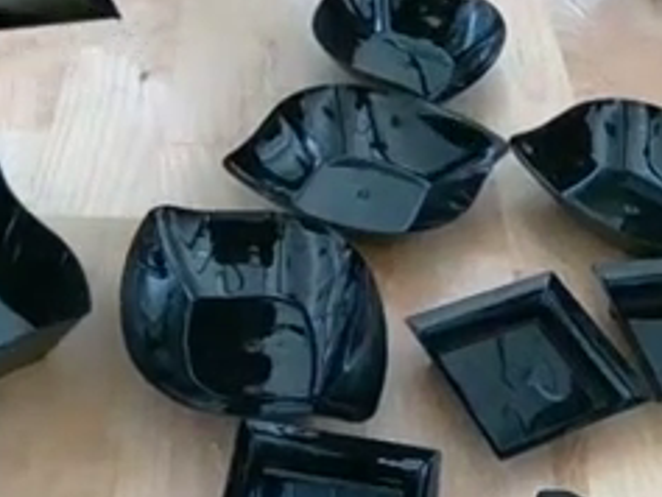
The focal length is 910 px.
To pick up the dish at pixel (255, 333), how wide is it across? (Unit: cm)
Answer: A grasp on the dish at pixel (255, 333) requires a jaw opening of about 8.5 cm.
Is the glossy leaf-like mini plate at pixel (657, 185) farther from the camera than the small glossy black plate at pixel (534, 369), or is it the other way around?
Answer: For the glossy leaf-like mini plate at pixel (657, 185) versus the small glossy black plate at pixel (534, 369), the deeper object is the glossy leaf-like mini plate.
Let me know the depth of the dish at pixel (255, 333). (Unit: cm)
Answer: The distance from the camera to the dish at pixel (255, 333) is 29.5 cm.
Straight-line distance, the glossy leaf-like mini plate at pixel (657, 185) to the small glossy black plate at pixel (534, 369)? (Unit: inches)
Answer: The glossy leaf-like mini plate at pixel (657, 185) and the small glossy black plate at pixel (534, 369) are 4.4 in apart.
